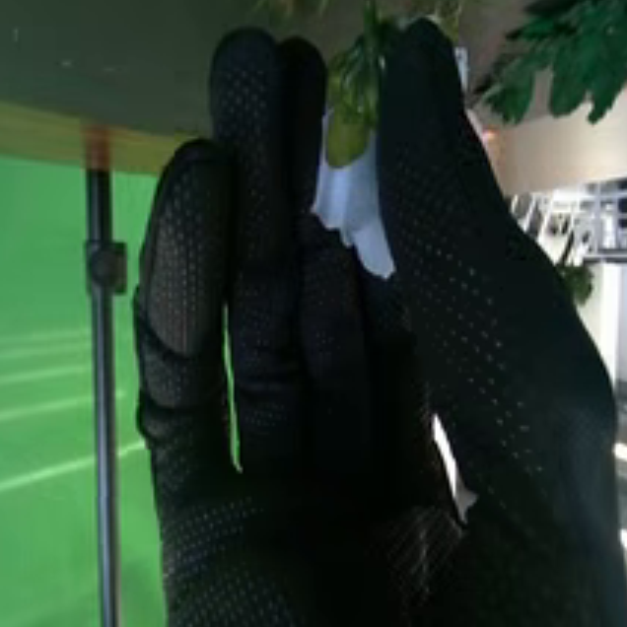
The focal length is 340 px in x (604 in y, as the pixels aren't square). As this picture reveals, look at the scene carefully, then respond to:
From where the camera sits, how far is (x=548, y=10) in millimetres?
129

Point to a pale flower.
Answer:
[362,220]

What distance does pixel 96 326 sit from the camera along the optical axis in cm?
33.7

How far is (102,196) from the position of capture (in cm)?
33.4

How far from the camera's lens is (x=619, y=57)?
0.415 ft

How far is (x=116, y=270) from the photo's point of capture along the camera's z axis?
1.125ft

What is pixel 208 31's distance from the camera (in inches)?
5.45

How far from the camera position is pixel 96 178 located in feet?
1.08
